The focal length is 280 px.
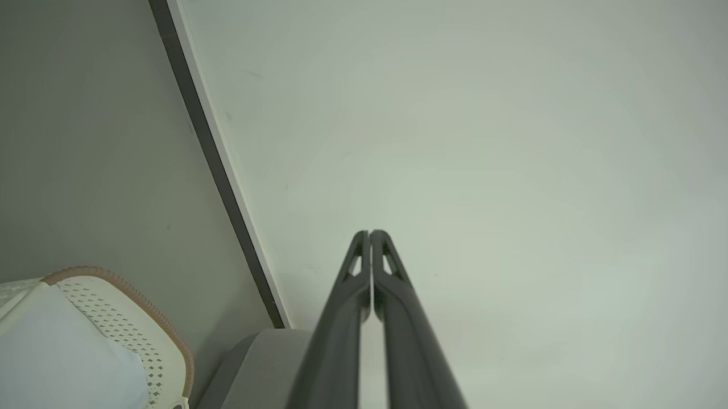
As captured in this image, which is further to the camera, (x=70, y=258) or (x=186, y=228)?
(x=186, y=228)

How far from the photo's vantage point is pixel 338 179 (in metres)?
0.736

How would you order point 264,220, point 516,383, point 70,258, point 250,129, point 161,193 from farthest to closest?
point 516,383, point 264,220, point 250,129, point 161,193, point 70,258

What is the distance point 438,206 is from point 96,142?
72.8cm

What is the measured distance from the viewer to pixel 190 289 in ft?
2.132

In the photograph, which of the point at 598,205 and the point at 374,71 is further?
the point at 598,205

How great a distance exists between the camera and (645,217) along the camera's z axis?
2.307 feet

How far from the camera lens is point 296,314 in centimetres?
100.5

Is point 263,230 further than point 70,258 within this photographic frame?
Yes

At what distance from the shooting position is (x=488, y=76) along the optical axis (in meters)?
0.591

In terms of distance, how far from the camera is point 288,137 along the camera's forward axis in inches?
27.27

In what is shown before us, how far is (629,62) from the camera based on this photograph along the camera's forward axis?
54.7cm

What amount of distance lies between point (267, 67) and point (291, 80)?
60 millimetres

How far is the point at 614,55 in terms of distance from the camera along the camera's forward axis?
0.546 metres

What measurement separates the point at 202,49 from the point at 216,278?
56.4cm

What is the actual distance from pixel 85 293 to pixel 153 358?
16.2cm

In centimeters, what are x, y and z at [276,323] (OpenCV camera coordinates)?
(-33.1, 39.7, 101.4)

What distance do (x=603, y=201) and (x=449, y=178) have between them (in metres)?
0.405

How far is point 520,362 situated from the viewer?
3.327ft

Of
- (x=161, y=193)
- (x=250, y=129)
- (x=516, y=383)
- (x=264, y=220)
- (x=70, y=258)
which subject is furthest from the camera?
(x=516, y=383)

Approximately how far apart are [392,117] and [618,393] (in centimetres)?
140.4

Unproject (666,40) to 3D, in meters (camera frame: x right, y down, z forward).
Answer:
(0.609, -0.358, 0.518)

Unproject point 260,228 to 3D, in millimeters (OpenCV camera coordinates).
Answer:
(-318, 38, 833)
